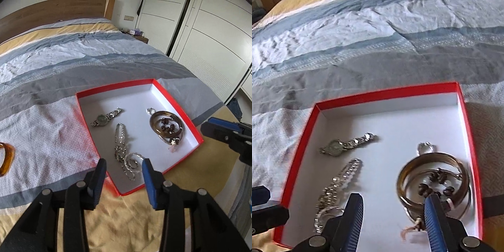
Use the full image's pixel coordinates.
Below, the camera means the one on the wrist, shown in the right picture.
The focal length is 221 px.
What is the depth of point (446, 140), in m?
0.258
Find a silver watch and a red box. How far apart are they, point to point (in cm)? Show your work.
Silver watch: at (346, 144), depth: about 28.7 cm
Red box: at (389, 93), depth: about 28.6 cm
Difference in the image plane: about 8.8 cm
Depth difference = 28.7 - 28.6 = 0.1 cm
Total distance = sqrt(difference in the image plane^2 + depth difference^2) = sqrt(8.8^2 + 0.1^2) = 8.8 cm
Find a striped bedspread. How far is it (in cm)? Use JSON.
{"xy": [425, 19], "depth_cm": 54.4}
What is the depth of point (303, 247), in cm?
7.1
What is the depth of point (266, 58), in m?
0.626
